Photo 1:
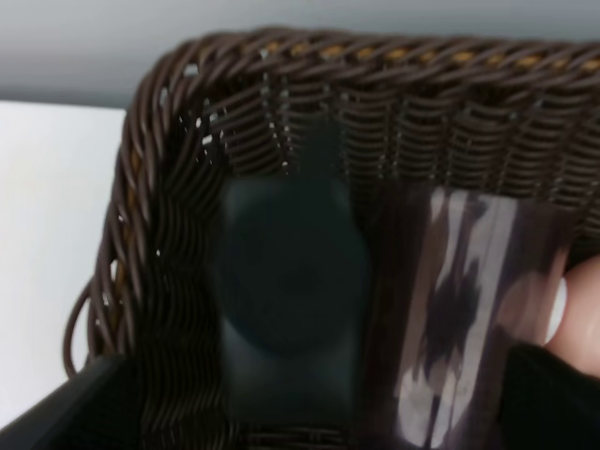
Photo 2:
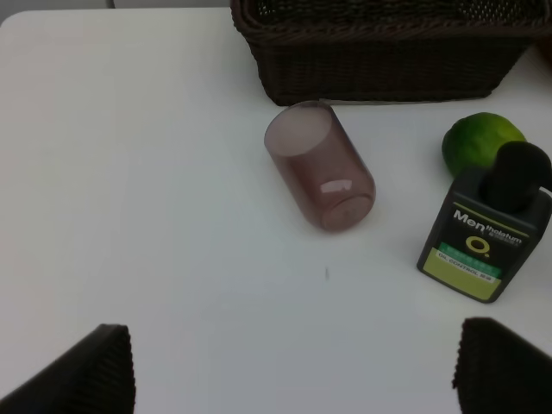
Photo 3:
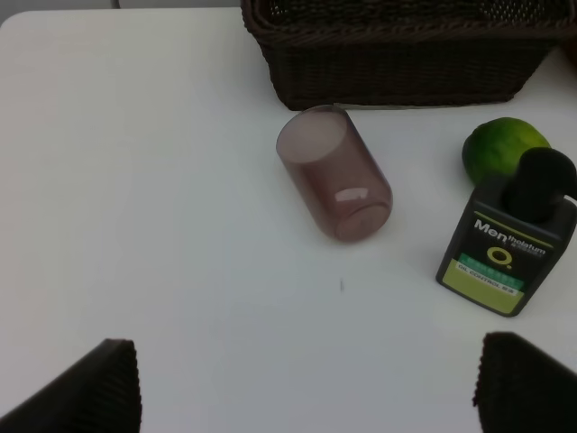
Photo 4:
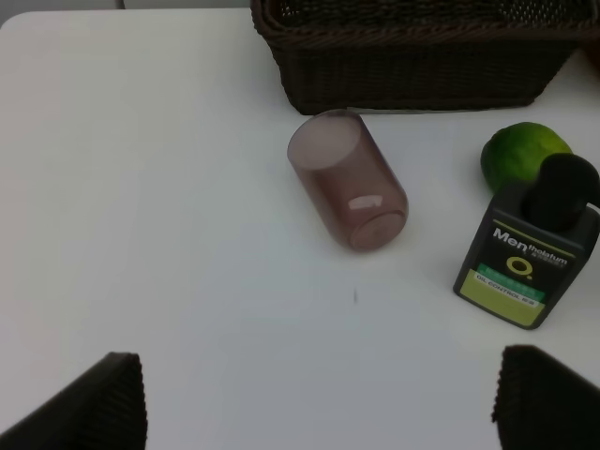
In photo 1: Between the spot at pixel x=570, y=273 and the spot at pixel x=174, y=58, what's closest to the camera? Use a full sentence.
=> Checking the spot at pixel x=570, y=273 against the spot at pixel x=174, y=58, the one with less depth is the spot at pixel x=174, y=58.
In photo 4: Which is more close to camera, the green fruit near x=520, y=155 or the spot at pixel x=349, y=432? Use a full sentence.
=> In the depth comparison of the green fruit near x=520, y=155 and the spot at pixel x=349, y=432, the closer one is the spot at pixel x=349, y=432.
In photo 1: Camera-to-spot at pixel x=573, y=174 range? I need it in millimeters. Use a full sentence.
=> From where the picture was taken, the spot at pixel x=573, y=174 is about 246 mm away.
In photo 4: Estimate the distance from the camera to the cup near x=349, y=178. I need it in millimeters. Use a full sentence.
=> Along the camera's viewing axis, the cup near x=349, y=178 is 409 mm out.
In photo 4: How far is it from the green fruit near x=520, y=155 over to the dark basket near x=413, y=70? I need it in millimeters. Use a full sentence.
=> A string stretched from the green fruit near x=520, y=155 to the dark basket near x=413, y=70 would measure 116 mm.
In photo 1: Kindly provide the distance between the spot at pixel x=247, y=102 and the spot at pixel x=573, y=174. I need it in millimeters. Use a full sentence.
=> Measured point to point, the spot at pixel x=247, y=102 and the spot at pixel x=573, y=174 are 142 mm apart.
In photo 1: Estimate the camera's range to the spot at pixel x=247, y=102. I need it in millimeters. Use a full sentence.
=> The photo places the spot at pixel x=247, y=102 at a depth of 218 mm.
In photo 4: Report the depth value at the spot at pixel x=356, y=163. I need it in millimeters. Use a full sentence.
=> The distance between the lens and the spot at pixel x=356, y=163 is 414 mm.
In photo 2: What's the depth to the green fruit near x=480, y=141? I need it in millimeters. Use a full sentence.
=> The camera's distance to the green fruit near x=480, y=141 comes out to 440 mm.
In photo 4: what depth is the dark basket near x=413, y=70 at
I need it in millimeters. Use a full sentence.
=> The distance from the camera to the dark basket near x=413, y=70 is 485 mm.
